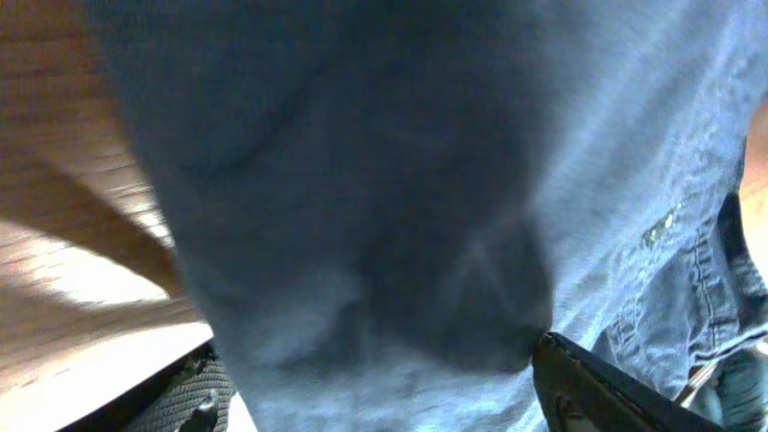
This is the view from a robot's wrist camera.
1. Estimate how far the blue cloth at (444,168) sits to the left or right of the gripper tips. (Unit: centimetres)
Right by 1.6 cm.
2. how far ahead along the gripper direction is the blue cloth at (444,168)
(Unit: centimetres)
3.0 cm.
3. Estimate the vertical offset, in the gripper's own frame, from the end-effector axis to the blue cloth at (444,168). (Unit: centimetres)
Up by 3.7 cm.
